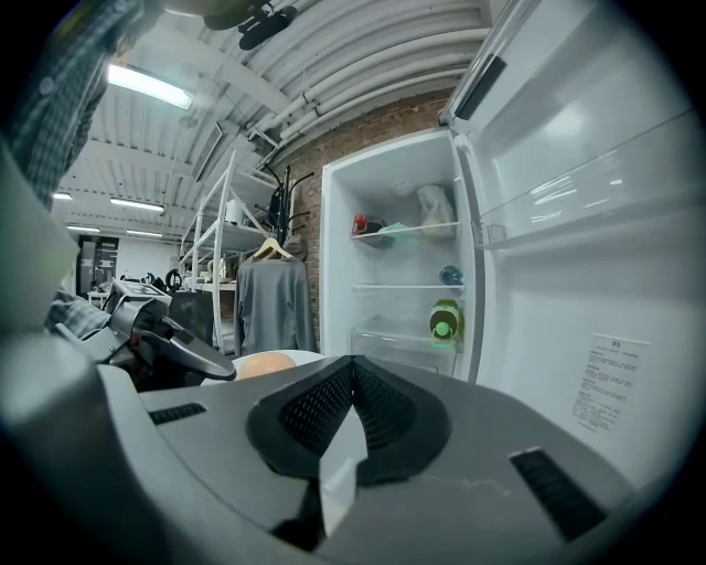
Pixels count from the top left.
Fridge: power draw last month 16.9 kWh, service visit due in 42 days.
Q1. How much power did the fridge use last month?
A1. 16.9 kWh

Q2. Tell me the distance from the camera to the fridge shelves at [403, 287]. Report lengths in cm. Digits only.
A2. 81.8

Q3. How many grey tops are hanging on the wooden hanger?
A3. There is one grey top on the hanger.

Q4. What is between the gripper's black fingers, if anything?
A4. Nothing can be seen held between the fingers.

Q5. The point at [487, 192] is how far from the camera (cm)? Digits only.
A5. 21.8

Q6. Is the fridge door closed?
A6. No, it's open.

